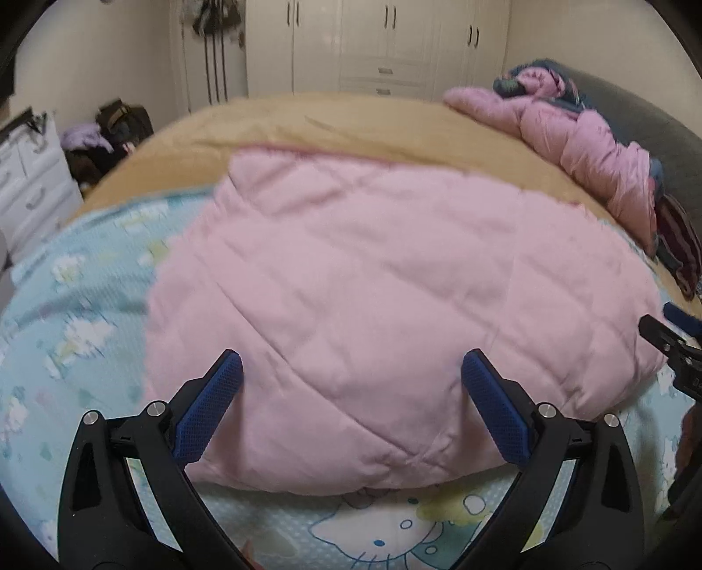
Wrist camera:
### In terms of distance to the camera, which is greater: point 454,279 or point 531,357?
Point 454,279

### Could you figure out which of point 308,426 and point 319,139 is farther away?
Point 319,139

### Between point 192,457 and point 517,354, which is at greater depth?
Point 517,354

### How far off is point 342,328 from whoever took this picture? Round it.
Approx. 14 cm

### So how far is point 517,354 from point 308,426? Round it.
Approx. 12 cm

